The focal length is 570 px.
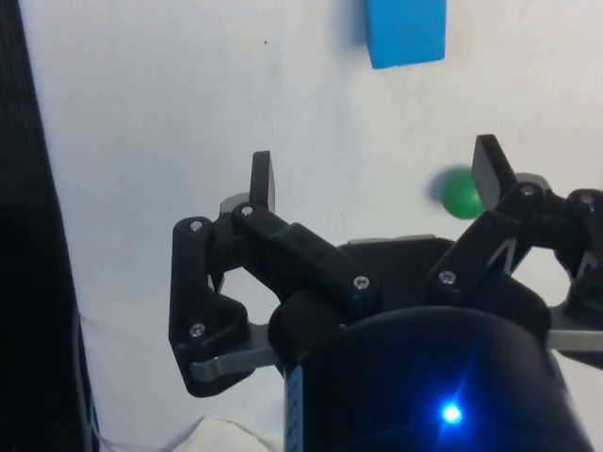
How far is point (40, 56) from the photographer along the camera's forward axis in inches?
17.57

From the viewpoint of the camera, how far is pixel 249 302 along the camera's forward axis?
23.94 inches

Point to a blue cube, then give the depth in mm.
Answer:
[405, 31], 383 mm

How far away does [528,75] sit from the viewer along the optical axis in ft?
1.50

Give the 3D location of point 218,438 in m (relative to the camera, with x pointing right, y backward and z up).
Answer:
(-0.111, -0.753, -0.264)

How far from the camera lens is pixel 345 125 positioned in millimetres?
481

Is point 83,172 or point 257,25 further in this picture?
point 83,172

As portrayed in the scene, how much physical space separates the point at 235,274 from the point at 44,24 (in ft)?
0.91

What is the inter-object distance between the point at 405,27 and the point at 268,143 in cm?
15.8

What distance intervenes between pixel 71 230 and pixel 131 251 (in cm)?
5.8

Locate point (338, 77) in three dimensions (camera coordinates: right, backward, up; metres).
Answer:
(0.028, -0.456, 0.126)

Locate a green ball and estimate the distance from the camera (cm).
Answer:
(460,193), 48.4 cm

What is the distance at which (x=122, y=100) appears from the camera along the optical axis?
1.534ft

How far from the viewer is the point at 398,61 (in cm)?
39.7

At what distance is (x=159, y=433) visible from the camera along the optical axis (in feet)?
2.49

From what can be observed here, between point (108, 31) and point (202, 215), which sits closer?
point (108, 31)

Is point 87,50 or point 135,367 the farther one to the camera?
point 135,367

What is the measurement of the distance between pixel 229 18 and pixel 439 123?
0.19 m

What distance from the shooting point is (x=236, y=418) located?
2.426 feet
